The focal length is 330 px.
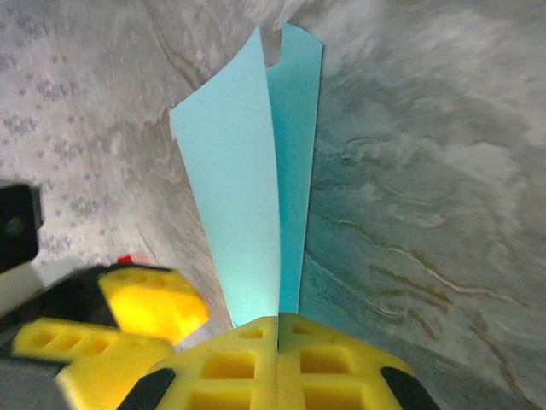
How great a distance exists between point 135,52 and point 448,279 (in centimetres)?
22.9

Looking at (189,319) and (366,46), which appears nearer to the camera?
(366,46)

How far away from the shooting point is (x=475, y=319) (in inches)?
2.71

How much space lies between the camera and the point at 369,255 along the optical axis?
0.090 m

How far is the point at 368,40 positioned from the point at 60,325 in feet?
0.517

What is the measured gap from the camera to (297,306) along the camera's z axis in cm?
12.7

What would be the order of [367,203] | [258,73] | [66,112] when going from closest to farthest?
[367,203] → [258,73] → [66,112]

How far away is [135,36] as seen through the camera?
21.0 cm

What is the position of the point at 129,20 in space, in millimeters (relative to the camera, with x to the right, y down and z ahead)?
(-94, -120, 214)

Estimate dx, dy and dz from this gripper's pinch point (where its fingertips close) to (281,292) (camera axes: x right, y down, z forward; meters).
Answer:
(0.002, 0.000, 0.040)

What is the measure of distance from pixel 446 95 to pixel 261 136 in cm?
6.6

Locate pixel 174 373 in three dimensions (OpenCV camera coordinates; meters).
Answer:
(-0.019, 0.032, 0.062)

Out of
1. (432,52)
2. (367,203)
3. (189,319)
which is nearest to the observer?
(432,52)

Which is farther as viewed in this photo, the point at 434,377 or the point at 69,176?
the point at 69,176

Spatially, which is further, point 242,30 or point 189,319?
point 189,319

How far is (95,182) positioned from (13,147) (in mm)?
146

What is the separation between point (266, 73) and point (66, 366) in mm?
122

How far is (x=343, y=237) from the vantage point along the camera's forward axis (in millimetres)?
96

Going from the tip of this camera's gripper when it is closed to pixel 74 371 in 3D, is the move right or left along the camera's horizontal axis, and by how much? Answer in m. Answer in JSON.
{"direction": "left", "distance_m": 0.071}

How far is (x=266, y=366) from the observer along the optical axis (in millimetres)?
64

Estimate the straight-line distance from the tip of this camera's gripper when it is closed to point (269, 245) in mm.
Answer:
43

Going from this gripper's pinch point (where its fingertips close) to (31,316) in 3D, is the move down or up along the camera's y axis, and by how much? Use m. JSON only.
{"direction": "down", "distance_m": 0.018}

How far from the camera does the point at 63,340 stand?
0.435 ft

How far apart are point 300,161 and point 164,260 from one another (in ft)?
0.789

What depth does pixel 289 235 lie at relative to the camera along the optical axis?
0.118m

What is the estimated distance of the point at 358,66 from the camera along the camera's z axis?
0.253ft

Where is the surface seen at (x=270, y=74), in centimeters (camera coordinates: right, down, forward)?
(-0.1, -4.1, 10.5)
